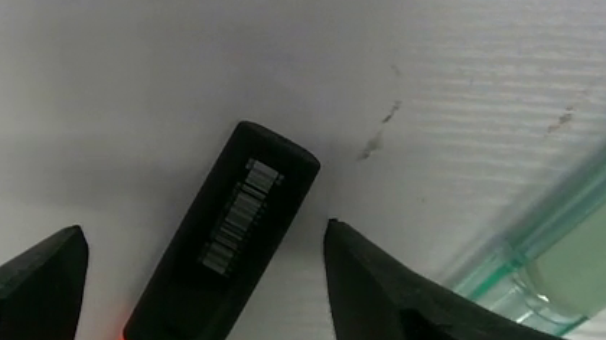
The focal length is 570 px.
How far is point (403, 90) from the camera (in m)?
0.142
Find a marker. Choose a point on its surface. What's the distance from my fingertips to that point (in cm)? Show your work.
Where the fingertips would meet: pixel (204, 235), depth ≈ 14.9 cm
Marker: pixel (233, 228), depth ≈ 14.9 cm
Ahead = object depth - fingertip depth = 14.9 - 14.9 = 0.0 cm
Right of the fingertips ≈ 0.7 cm
Down from the fingertips ≈ -0.2 cm
Straight-line distance = √(ahead² + right² + down²) = √(0.0² + 0.7² + (-0.2)²) = 0.7 cm
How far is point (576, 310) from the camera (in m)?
0.139
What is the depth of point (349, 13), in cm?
14.0
